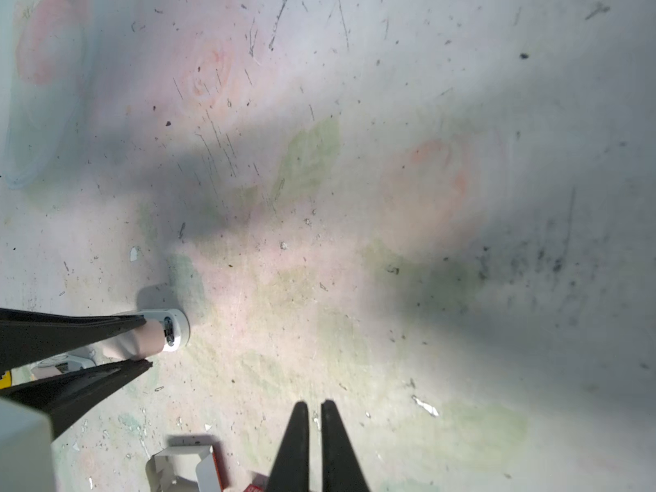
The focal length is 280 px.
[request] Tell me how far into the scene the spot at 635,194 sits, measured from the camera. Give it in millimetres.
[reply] about 96 mm
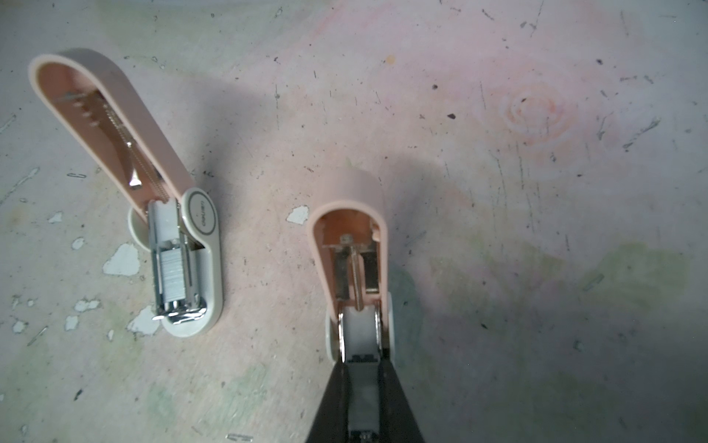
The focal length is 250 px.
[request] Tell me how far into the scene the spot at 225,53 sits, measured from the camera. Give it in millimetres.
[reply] about 164 mm
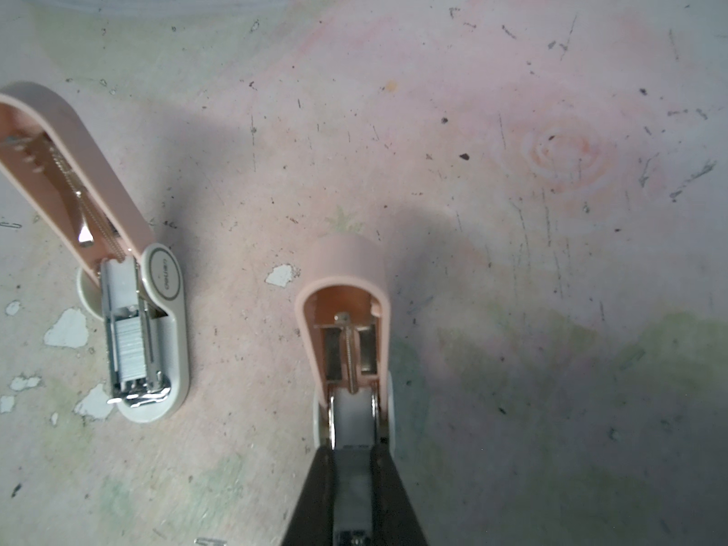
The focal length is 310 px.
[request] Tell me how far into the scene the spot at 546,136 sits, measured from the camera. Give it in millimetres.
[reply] about 153 mm
